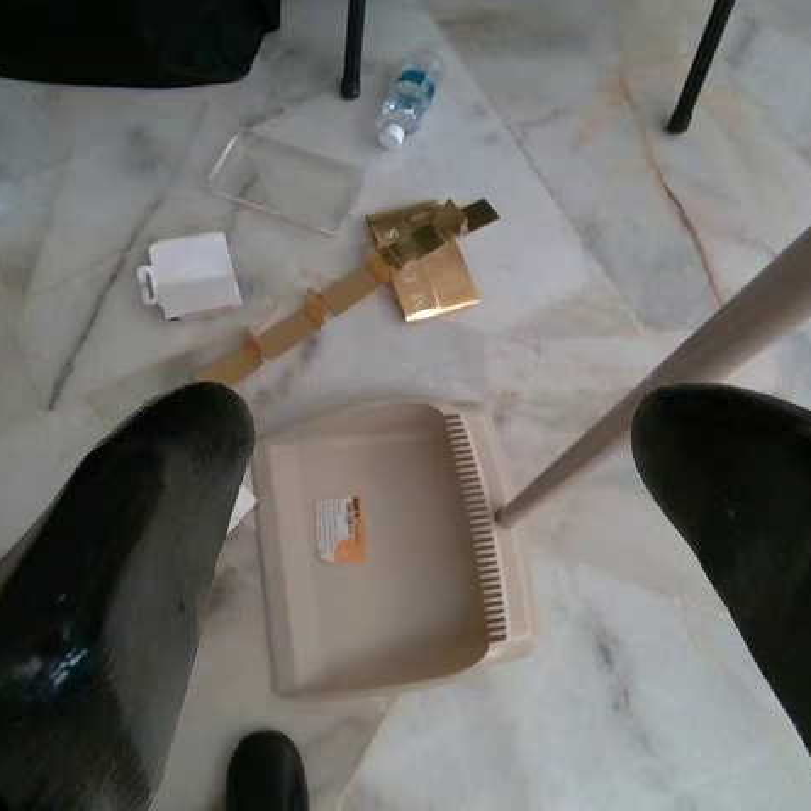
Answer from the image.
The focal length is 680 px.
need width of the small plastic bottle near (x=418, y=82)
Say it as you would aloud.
five centimetres
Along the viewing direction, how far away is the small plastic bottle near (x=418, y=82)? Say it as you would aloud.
eighty-two centimetres
